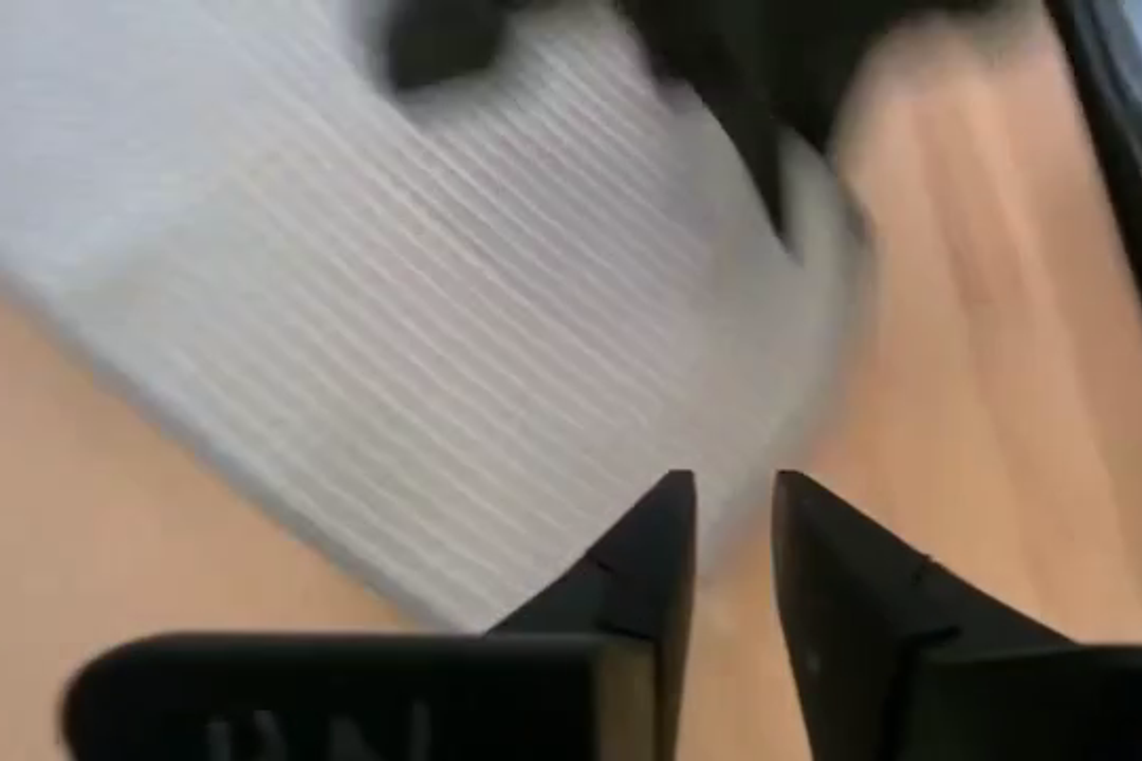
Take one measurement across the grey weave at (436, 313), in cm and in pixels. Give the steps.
Actual size ~ 24.3 cm
Edges: (47, 313), (849, 313)
Apparent size = 849 - 47 = 802 px
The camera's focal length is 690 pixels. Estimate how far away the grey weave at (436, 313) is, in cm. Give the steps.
Distance from the camera = focal length * actual size / apparent size = 690 * 24.3 / 802 = 20.9 cm
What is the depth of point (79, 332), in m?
0.184
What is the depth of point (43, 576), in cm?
16.7
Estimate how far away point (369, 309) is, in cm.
20.6
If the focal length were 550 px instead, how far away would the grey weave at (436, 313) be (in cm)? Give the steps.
Distance from the camera = focal length * actual size / apparent size = 550 * 24.3 / 802 = 16.7 cm
